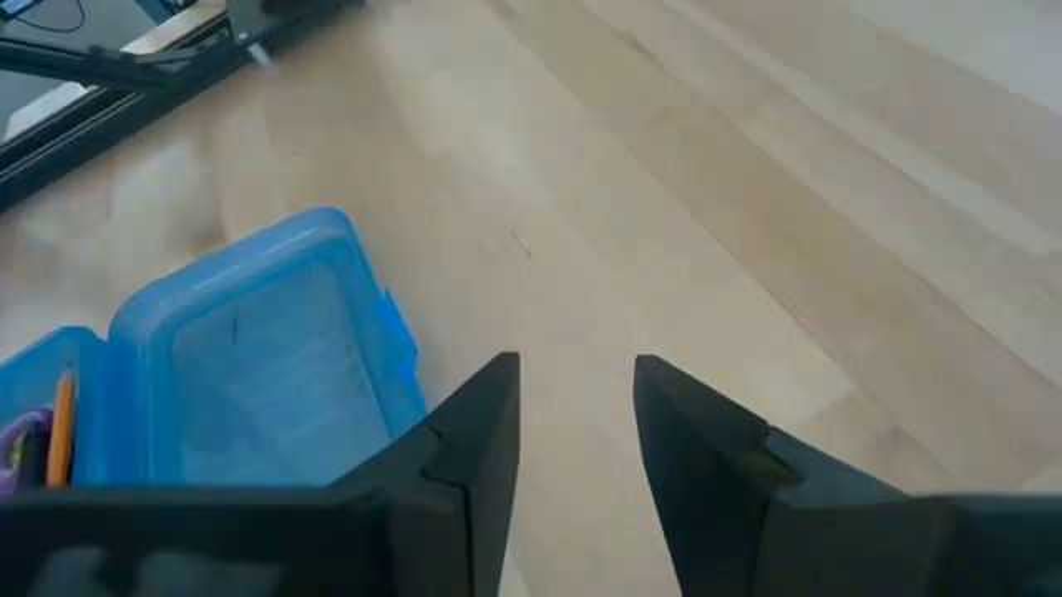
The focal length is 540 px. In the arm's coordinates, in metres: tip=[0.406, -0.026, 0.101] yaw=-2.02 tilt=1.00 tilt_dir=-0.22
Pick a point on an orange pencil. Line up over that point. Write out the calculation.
Orange pencil: at (60, 445)
Where the gripper would land: (659, 509)
Offset right in the image ≈ -0.267 m
Offset up in the image ≈ 0.037 m
Image right, in the arm's axes = (cos(yaw), sin(yaw)) = (cos(-2.02), sin(-2.02)) = (-0.434, -0.901)
Image up, in the arm's axes = (-sin(yaw), cos(yaw)) = (0.901, -0.434)
Move = offset right × image right + offset up × image up = -0.267 × (-0.434, -0.901) + 0.037 × (0.901, -0.434) = (0.149, 0.225) m
Target = tip + move = (0.406, -0.026) + (0.149, 0.225) = (0.555, 0.199) m
Distance to move = √(0.149² + 0.225²) = 0.270 m
Lined up to begin with (within 0.02 m)? 0.270 ≥ 0.02, so no
